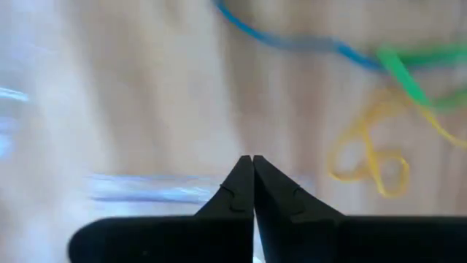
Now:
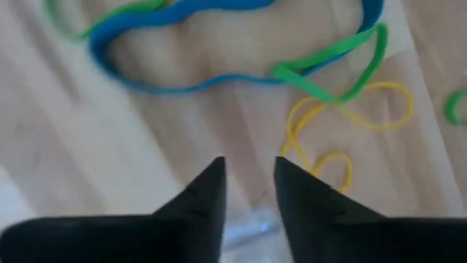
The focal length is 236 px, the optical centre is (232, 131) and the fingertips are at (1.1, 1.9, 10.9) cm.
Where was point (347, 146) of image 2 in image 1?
[412, 151]
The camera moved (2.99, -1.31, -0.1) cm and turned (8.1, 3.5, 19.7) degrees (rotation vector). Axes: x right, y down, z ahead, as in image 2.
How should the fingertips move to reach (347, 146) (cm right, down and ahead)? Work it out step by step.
Same point in image 1: (412, 151)
Lens distortion: small
Without the rotation = (412, 151) rotated by (-8.1, -3.5, -19.7) degrees = (393, 125)
Parallax in x = 393 - 347 = 46 px
Pixels from centre = 393 - 232 = 161 px
Depth = (focal length * move right - pixels from centre * move ahead) / parallax = (236 * 2.99 - 161 * (-0.1)) / 46 = (705.64 - (-16.1)) / 46 = 721.74 / 46 = 15.7 cm
Right of the camera = (x - centre x) * depth / focal length = (347 - 232) * 15.7 / 236 = 7.7 cm
Down from the camera = (y - centre y) * depth / focal length = (146 - 131) * 15.7 / 236 = 1.0 cm
From the fingertips = (right, down, depth) - fingertips = (7.7, 1.0, 15.7) - (1.1, 1.9, 10.9) = (6.6, -0.9, 4.8) cm
Between the fingers? no
